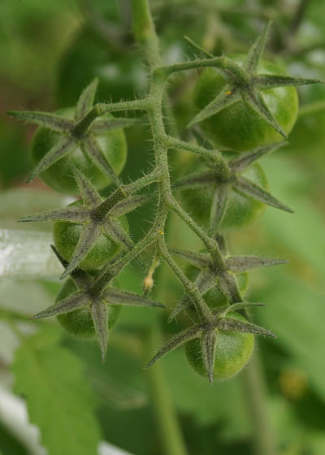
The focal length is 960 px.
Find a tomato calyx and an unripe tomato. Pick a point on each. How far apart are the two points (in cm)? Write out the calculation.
Tomato calyx: at (247, 84), depth ≈ 16.6 cm
Unripe tomato: at (243, 117), depth ≈ 17.3 cm
Difference in the image plane ≈ 0.5 cm
Depth difference = 17.3 - 16.6 = 0.7 cm
Distance = √(difference in the image plane² + depth difference²) = √(0.5² + 0.7²) = 0.9 cm
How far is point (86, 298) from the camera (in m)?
0.159
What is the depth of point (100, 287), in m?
0.159
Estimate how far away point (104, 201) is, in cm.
15.4
